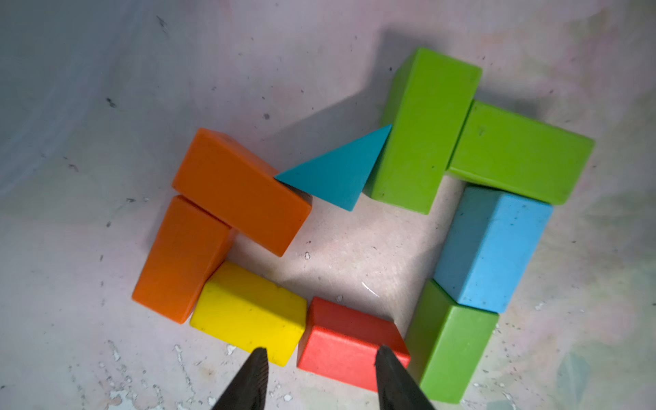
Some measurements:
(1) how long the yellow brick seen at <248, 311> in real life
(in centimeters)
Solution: Maybe 5.8cm.
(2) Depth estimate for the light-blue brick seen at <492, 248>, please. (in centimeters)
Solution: It's about 11.5cm away.
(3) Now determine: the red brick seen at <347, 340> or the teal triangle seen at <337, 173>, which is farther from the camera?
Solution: I think the red brick.
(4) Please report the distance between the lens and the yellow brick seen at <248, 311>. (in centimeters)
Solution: That's 12.2cm.
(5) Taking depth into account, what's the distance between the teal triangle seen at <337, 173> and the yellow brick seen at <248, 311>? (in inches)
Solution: Estimated: 3.2in.
